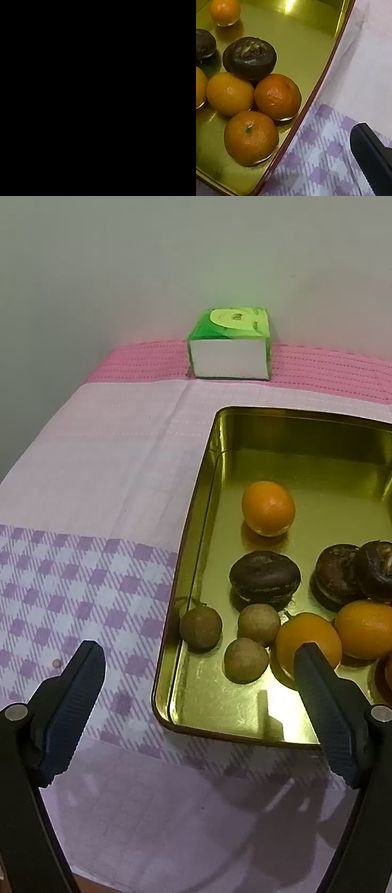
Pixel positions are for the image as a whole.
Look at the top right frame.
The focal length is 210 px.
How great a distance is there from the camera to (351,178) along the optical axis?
16.8 cm

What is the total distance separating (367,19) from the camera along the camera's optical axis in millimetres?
246

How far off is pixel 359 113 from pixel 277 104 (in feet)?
0.27

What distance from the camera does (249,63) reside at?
6.15 inches

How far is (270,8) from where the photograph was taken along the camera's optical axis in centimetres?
24.1

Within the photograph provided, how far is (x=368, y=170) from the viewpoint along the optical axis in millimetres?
87

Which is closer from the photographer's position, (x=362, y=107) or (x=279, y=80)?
(x=279, y=80)

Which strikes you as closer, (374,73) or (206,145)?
(206,145)

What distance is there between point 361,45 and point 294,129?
0.14 meters

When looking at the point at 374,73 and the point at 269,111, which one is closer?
the point at 269,111

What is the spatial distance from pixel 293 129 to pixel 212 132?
81mm

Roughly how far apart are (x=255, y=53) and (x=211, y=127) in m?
0.08

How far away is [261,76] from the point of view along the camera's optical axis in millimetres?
164

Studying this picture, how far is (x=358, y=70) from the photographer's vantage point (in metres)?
0.21

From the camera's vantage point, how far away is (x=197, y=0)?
21.8 centimetres

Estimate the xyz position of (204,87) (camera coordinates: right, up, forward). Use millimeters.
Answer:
(-74, 8, 168)

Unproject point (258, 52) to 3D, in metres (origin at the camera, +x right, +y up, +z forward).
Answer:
(-0.027, 0.034, 0.159)

